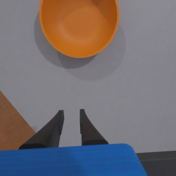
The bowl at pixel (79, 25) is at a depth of 21.5 cm.
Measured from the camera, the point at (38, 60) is 23.3 cm away.
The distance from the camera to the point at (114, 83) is 24.4 cm.
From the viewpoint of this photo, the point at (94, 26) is 21.5 cm away.
